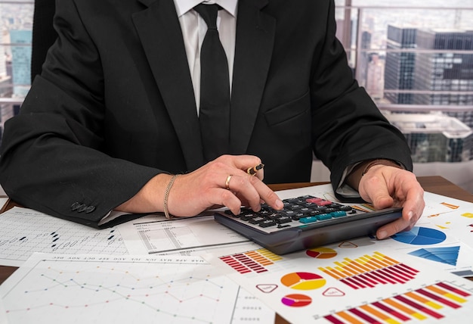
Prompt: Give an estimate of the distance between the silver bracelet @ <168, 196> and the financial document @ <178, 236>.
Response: 0.09 meters.

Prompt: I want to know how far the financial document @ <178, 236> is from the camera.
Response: 1.19 meters.

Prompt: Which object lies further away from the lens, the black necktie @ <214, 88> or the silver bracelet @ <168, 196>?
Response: The black necktie.

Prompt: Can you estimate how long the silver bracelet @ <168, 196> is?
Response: 0.06 meters.

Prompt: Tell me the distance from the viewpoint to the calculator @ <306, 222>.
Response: 1.14 meters.

